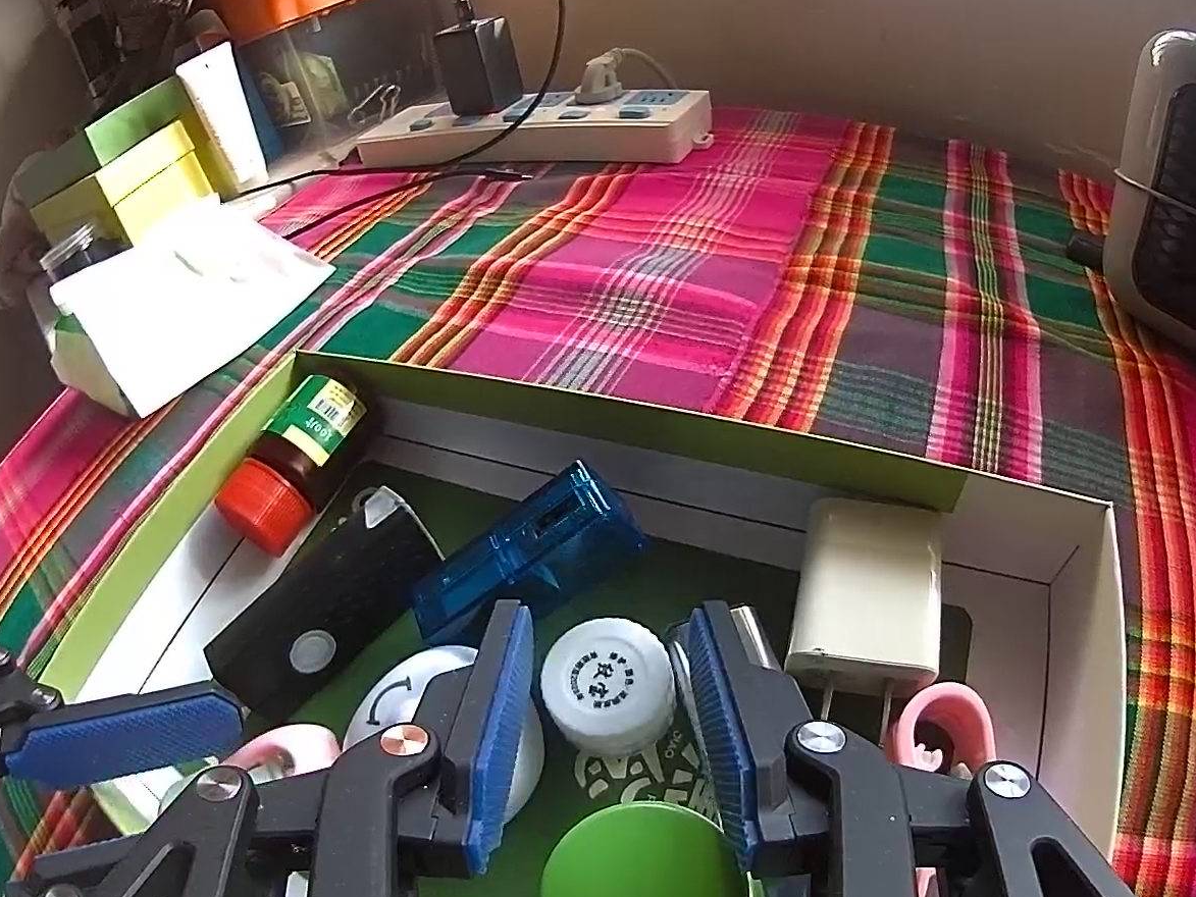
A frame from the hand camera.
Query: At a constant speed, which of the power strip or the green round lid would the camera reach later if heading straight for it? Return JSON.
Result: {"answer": "the power strip"}
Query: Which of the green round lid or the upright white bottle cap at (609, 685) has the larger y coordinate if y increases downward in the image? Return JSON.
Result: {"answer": "the green round lid"}
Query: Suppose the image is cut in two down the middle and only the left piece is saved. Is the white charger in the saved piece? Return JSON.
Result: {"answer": "no"}
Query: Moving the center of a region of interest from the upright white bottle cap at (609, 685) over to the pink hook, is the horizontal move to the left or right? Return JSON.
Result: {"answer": "right"}
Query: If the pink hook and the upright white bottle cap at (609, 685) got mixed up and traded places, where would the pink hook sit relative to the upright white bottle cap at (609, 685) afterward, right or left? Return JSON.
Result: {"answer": "left"}
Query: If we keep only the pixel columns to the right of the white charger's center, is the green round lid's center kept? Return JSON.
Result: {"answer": "no"}
